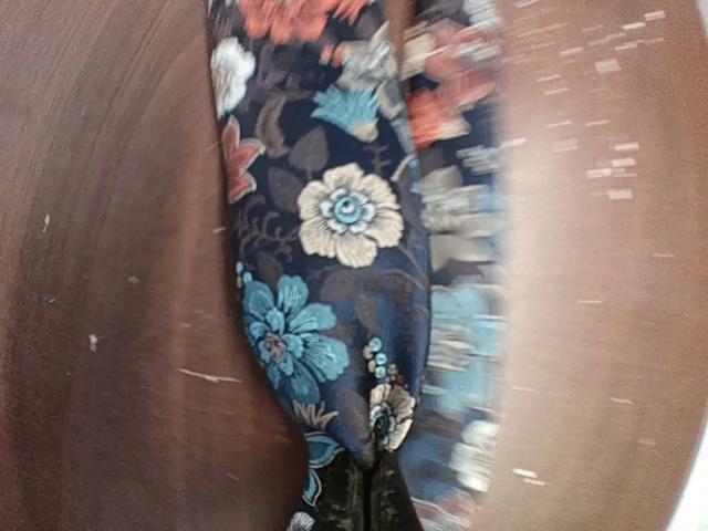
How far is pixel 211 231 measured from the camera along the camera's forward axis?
107 millimetres

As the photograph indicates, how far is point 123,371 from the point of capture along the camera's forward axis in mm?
103

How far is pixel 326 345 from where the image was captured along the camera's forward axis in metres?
0.10

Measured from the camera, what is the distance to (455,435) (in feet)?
0.36

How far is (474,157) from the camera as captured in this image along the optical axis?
11.4 cm

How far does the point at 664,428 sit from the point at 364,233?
167 mm

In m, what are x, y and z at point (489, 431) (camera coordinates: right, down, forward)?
(0.043, 0.053, 0.115)

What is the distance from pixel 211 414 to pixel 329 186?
79 millimetres

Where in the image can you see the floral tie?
[349,210]

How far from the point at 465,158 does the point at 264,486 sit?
0.415 ft

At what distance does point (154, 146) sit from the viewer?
105mm

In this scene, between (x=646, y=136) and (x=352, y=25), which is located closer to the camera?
(x=352, y=25)

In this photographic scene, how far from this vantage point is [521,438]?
0.12 metres

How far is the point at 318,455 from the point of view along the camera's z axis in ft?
0.29

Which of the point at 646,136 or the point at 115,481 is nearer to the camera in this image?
the point at 115,481

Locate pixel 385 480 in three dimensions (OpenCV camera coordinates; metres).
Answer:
(0.005, 0.046, 0.076)

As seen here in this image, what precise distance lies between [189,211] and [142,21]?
8.5cm
